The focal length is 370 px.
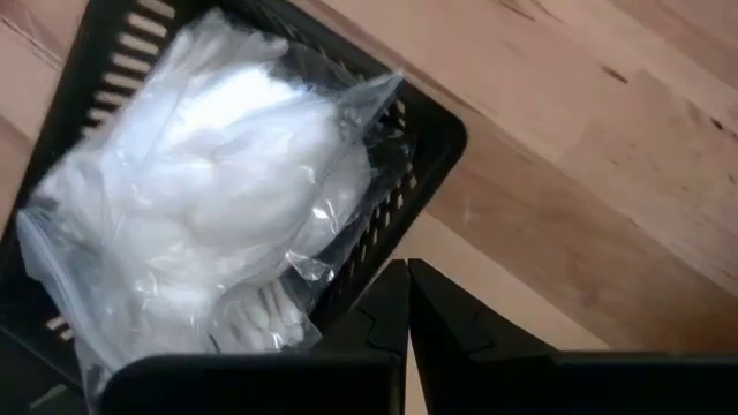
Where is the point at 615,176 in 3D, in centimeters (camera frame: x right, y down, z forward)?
(9.0, -1.2, 14.1)

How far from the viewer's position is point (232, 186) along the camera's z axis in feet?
0.341

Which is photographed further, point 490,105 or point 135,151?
point 490,105

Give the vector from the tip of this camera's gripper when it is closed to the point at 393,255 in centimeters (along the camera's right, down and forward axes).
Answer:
(-0.3, 0.2, 5.4)

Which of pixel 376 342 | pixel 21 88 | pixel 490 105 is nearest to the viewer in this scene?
pixel 376 342

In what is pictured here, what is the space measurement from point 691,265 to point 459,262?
87 mm

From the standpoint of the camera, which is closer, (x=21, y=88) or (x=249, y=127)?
(x=249, y=127)

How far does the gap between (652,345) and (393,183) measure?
12.8 cm

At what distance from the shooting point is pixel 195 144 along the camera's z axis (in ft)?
0.346

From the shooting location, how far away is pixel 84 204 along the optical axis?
0.110 metres

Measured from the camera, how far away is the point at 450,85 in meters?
0.146

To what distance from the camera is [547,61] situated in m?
0.138

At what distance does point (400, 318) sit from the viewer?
6.9 centimetres

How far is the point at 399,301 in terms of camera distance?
0.252 feet

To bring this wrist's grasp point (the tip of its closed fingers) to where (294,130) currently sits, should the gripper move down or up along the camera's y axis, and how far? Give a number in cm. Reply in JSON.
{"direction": "up", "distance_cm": 4.0}

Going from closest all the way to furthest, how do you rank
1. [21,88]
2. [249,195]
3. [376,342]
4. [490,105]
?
[376,342] < [249,195] < [490,105] < [21,88]

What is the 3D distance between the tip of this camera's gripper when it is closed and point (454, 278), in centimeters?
5.7

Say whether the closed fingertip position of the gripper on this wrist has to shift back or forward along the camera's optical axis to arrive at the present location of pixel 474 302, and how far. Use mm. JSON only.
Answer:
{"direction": "back", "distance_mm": 34}

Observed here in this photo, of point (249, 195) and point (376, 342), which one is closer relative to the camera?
point (376, 342)

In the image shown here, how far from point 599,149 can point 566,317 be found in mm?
69

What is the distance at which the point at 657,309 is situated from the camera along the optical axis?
0.147 metres

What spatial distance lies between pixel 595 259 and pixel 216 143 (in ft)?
0.474

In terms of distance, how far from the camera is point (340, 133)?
0.106 m

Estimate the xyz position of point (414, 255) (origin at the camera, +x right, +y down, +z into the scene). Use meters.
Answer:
(0.016, 0.021, 0.161)

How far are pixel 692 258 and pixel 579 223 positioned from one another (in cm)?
4.3

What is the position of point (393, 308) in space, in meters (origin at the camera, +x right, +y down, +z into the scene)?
(0.003, 0.020, 0.073)

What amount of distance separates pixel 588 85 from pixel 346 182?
0.098 metres
